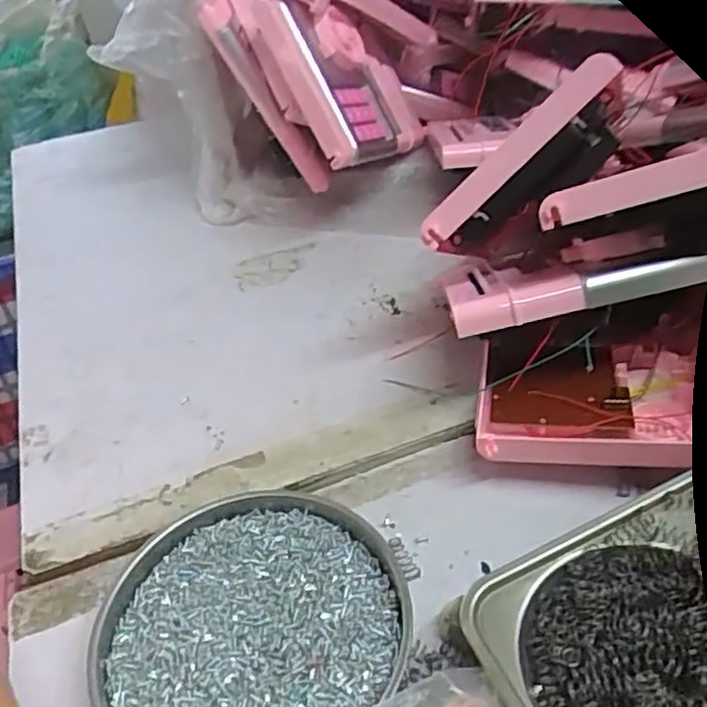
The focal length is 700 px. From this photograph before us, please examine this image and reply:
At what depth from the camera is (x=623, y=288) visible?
0.358m

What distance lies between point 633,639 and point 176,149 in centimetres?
65.6

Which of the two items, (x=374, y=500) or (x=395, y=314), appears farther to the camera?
(x=395, y=314)

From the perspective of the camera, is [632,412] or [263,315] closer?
[632,412]

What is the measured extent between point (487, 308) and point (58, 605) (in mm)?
263

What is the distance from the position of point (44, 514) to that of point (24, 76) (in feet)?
5.929

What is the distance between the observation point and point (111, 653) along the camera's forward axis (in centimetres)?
30.6

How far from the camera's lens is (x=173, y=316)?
0.521 meters

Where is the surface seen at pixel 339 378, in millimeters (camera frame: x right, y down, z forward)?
(-9, 16, 445)

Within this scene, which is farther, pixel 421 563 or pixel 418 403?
pixel 418 403

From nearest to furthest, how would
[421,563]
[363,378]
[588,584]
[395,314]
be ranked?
[588,584], [421,563], [363,378], [395,314]

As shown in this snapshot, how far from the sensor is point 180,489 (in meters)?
0.385

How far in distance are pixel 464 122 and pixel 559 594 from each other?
436 millimetres

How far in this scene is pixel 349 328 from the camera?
48.4 cm

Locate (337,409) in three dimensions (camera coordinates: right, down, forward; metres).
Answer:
(-0.010, 0.034, 0.423)

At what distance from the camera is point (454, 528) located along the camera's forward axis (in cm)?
36.3

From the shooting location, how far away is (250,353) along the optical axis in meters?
0.477

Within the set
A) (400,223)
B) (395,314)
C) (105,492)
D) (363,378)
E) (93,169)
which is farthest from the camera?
(93,169)

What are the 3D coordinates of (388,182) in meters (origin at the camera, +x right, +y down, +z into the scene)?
(0.031, -0.151, 0.619)

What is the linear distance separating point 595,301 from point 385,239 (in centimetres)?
23.8

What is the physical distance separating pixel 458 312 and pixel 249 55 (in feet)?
0.959

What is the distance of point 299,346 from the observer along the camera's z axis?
473 mm

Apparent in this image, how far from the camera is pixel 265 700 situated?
11.72 inches
